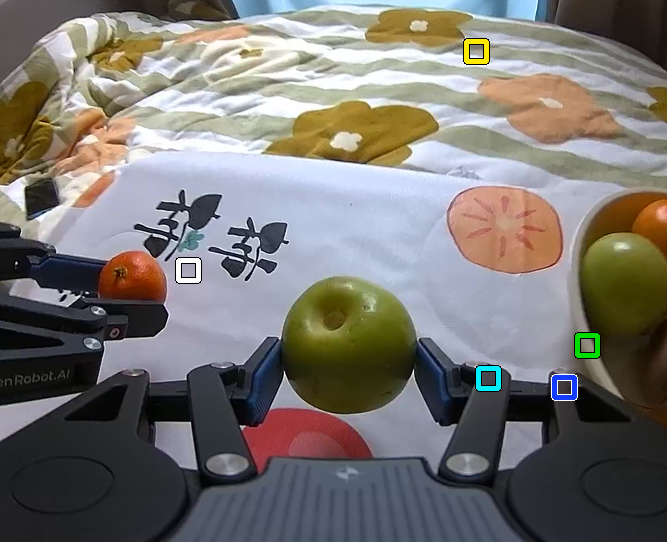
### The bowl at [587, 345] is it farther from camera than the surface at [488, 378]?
yes

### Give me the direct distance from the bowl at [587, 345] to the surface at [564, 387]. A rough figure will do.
approximately 10 cm

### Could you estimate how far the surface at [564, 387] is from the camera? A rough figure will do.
approximately 8 cm

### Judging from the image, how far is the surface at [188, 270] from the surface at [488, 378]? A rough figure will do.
approximately 22 cm

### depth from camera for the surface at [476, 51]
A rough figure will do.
approximately 82 cm

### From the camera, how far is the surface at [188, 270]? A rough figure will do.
approximately 26 cm

